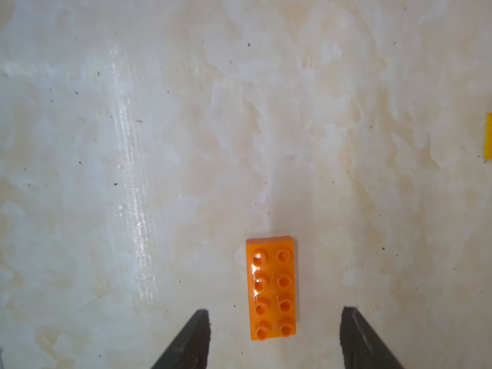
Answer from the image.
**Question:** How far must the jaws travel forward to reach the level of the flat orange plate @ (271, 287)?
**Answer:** 6 centimeters or so.

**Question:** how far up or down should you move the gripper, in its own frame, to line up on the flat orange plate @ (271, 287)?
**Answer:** You'd move 5 centimeters down.

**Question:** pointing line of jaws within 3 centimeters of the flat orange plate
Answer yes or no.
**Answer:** no

